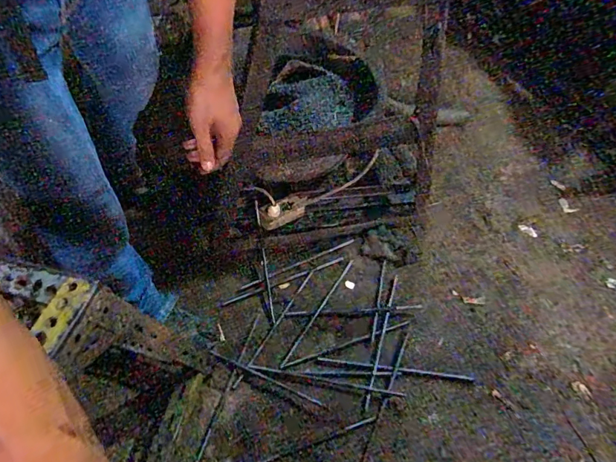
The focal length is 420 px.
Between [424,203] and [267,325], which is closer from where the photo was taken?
[267,325]

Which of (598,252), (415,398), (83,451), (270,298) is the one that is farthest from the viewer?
(598,252)

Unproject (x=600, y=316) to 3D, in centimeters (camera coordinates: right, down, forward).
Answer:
(62.2, 17.8, 101.5)

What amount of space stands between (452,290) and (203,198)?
61.2 cm

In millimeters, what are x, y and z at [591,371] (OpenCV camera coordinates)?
(553, 270, 940)

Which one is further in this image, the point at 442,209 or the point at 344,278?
the point at 442,209

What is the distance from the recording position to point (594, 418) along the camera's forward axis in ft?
2.937

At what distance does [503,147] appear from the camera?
4.120 feet

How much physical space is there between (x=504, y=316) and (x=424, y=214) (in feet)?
0.942

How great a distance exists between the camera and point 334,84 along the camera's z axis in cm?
116.1

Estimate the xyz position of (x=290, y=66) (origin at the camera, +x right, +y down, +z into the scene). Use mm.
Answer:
(-52, -468, 1143)

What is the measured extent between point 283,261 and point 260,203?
154 millimetres

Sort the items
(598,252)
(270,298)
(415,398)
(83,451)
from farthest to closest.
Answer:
(598,252)
(270,298)
(415,398)
(83,451)

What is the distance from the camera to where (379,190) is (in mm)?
1113

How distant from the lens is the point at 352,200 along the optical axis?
43.08 inches

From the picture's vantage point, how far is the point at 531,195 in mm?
1192

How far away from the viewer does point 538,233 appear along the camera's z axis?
3.730 ft

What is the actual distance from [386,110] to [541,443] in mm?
776

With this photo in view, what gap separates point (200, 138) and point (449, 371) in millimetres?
723

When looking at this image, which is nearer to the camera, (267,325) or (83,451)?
(83,451)

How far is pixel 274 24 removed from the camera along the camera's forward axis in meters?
1.122

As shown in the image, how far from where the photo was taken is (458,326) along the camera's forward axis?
0.980 m

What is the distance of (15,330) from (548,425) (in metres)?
0.924
